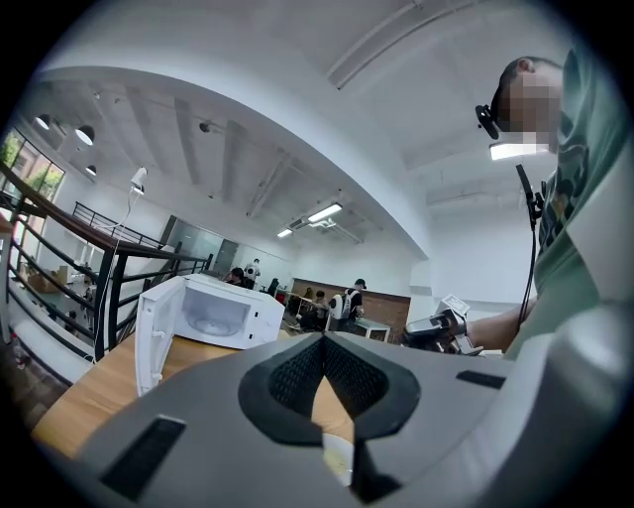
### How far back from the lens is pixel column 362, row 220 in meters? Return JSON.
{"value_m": 3.75}

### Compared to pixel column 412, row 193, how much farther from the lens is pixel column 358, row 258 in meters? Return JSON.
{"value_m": 1.92}

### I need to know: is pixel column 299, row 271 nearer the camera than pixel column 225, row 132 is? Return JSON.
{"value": false}

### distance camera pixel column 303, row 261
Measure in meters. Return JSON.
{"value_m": 6.00}

